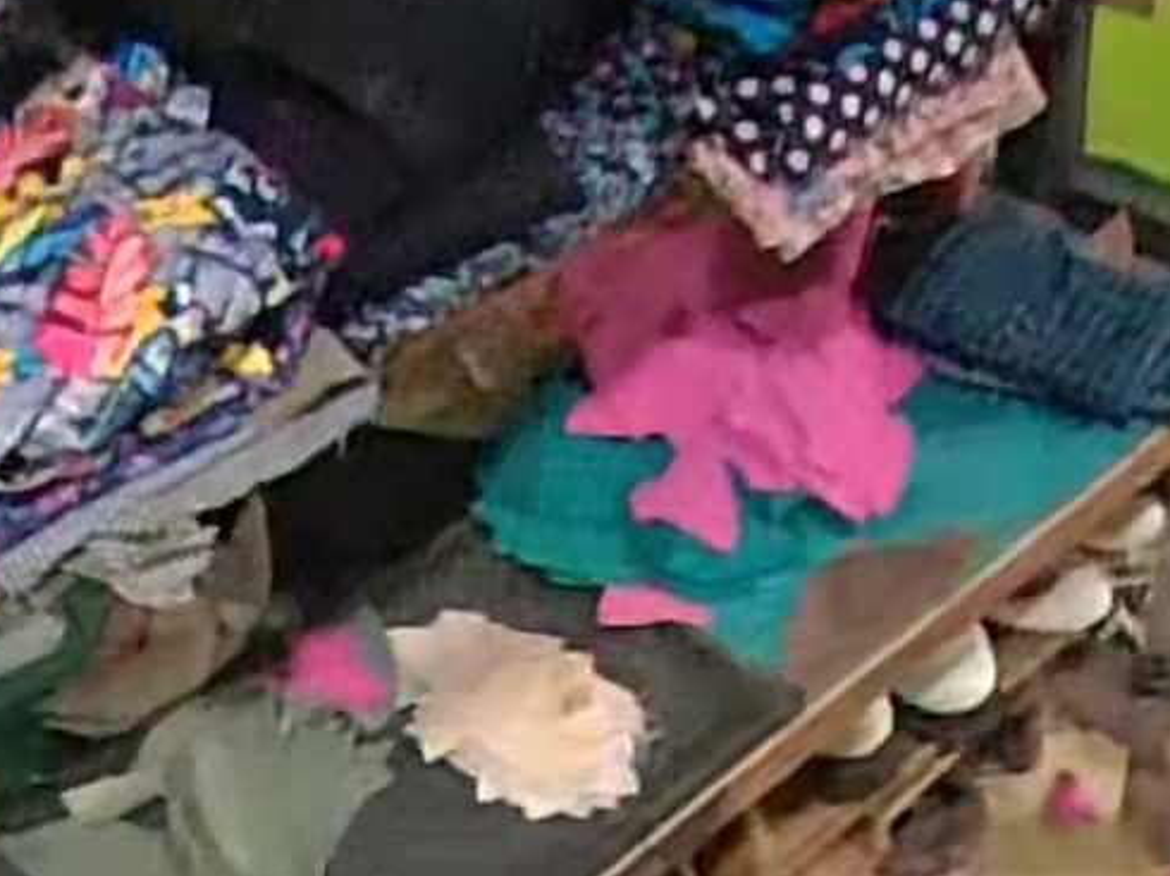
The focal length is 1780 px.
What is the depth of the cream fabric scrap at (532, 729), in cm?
92.4
